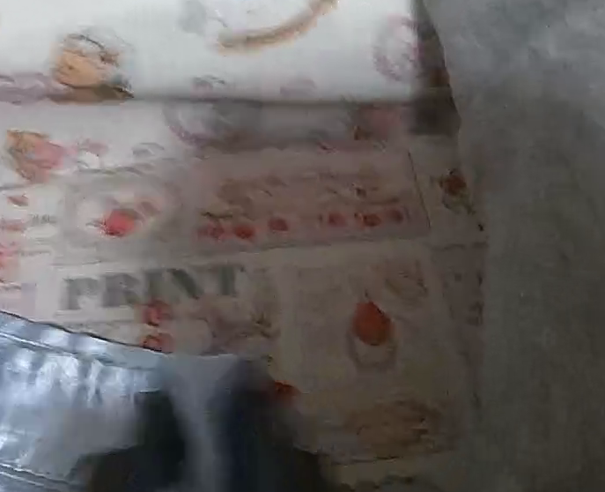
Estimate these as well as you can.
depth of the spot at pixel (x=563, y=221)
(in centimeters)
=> 9 centimeters
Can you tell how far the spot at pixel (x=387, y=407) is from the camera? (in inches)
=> 5 inches
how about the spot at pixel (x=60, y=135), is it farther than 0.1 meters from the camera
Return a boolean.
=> true
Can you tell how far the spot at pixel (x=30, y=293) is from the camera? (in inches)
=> 6 inches
